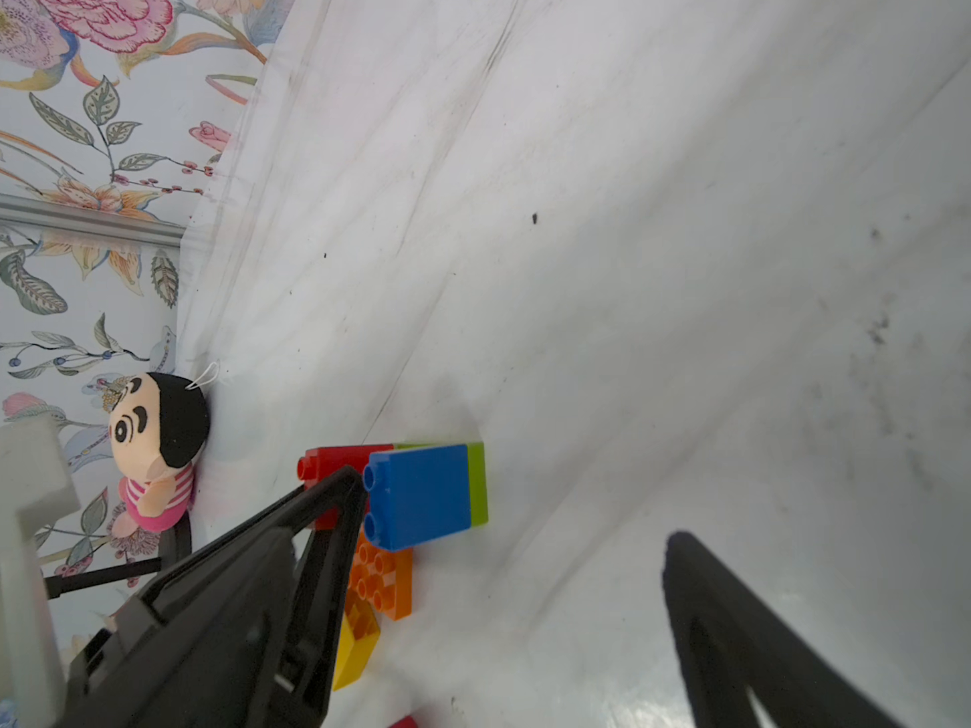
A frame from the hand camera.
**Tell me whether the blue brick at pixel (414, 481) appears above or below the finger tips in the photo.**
Above.

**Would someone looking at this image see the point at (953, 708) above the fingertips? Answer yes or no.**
No.

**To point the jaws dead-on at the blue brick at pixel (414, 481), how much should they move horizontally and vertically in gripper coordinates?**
Left 2.4cm, then down 3.5cm.

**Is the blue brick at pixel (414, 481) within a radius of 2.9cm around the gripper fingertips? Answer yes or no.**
No.

